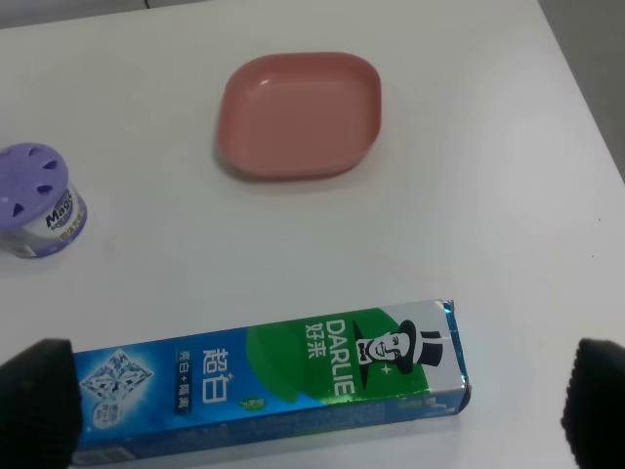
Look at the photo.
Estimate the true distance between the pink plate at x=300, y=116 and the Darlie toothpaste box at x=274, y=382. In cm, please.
26.2 centimeters
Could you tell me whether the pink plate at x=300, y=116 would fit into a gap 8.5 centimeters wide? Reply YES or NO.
NO
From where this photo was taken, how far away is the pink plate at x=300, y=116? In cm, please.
51.9 centimeters
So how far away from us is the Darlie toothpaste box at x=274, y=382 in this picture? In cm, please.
34.0 centimeters
